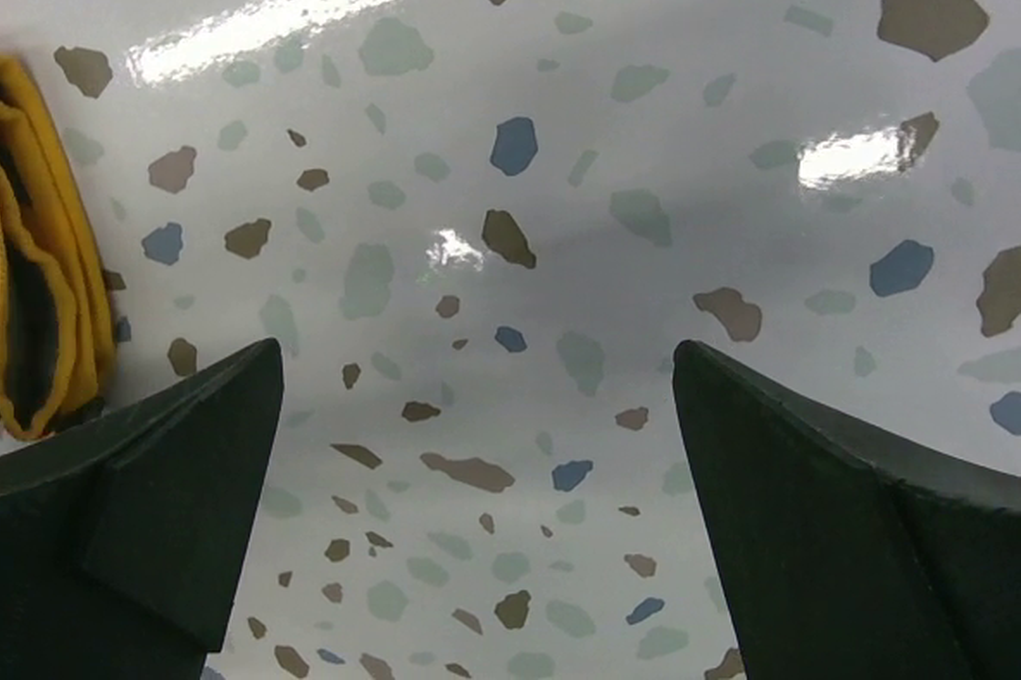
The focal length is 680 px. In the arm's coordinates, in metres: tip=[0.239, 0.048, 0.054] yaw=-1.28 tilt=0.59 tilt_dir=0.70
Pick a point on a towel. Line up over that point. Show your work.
Towel: pixel (11, 290)
Spot straight below the gripper: (521, 285)
Error right in the image ≈ -0.158 m
Error up in the image ≈ -0.007 m
Image right, in the arm's axes = (cos(yaw), sin(yaw)) = (cos(-1.28), sin(-1.28)) = (0.287, -0.958)
Image up, in the arm's axes = (-sin(yaw), cos(yaw)) = (0.958, 0.287)
Move = error right × image right + error up × image up = -0.158 × (0.287, -0.958) + (-0.007) × (0.958, 0.287) = (-0.052, 0.149) m
New position = tip + move = (0.239, 0.048) + (-0.052, 0.149) = (0.187, 0.197) m
Distance to move = √((-0.052)² + 0.149²) = 0.158 m
Lined up to begin with (within 0.02 m)? 0.158 ≥ 0.02, so no
